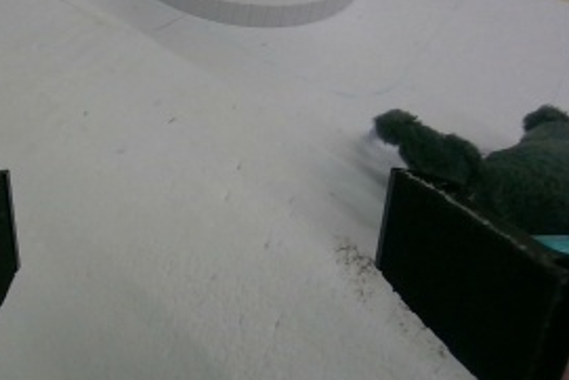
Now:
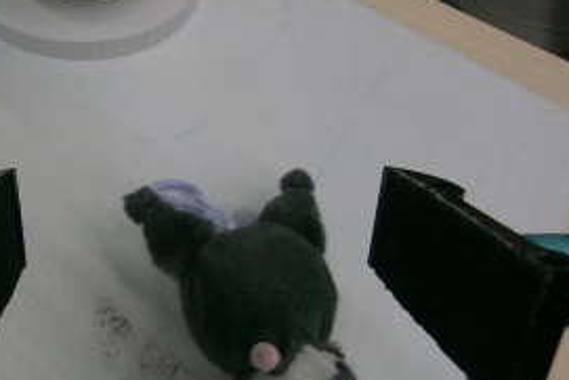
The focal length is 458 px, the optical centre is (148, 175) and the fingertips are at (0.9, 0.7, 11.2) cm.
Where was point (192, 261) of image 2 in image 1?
[474, 175]
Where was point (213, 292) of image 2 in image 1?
[526, 198]
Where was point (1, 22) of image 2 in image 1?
out of view
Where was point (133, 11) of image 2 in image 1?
out of view
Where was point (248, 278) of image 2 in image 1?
out of view
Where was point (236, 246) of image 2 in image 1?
[539, 153]
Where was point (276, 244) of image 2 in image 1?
out of view
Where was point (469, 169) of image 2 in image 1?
out of view
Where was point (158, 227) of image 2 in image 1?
[427, 143]
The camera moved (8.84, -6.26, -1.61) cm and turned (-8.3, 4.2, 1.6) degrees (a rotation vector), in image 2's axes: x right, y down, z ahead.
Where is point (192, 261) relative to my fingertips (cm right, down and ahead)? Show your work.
Same point in image 1: (474, 175)
Lens distortion: small
Corrected for the turn = (474, 175) rotated by (8.3, -4.2, -1.6) degrees = (428, 101)
Shift in x = 428 − 192 = 236 px
Pixels from centre = 428 − 148 = 280 px
Depth = (focal length × move right − pixels from centre × move ahead) / shift = (458 × 8.84 − 280 × (-1.61)) / 236 = (4048.72 − (-450.8)) / 236 = 4499.52 / 236 = 19.1 cm
Right of the camera = (x − centre x) × depth / focal length = (192 − 148) × 19.1 / 458 = 1.8 cm
Down from the camera = (y − centre y) × depth / focal length = (261 − 175) × 19.1 / 458 = 3.6 cm
Offset = (right, down, depth) − fingertips = (1.8, 3.6, 19.1) − (0.9, 0.7, 11.2) = (0.9, 2.9, 7.9) cm
Between the fingers? no
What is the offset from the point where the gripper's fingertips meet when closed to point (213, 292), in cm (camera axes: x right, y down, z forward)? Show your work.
Same point in image 1: (526, 198)
Lens distortion: small
Corrected for the turn = (526, 198) rotated by (8.3, -4.2, -1.6) degrees = (474, 122)
Shift in x = 474 − 213 = 261 px
Pixels from centre = 474 − 148 = 326 px
Depth = (focal length × move right − pixels from centre × move ahead) / shift = (458 × 8.84 − 326 × (-1.61)) / 261 = (4048.72 − (-524.86)) / 261 = 4573.58 / 261 = 17.5 cm
Right of the camera = (x − centre x) × depth / focal length = (213 − 148) × 17.5 / 458 = 2.5 cm
Down from the camera = (y − centre y) × depth / focal length = (292 − 175) × 17.5 / 458 = 4.5 cm
Offset = (right, down, depth) − fingertips = (2.5, 4.5, 17.5) − (0.9, 0.7, 11.2) = (1.6, 3.8, 6.3) cm
Between the fingers? no
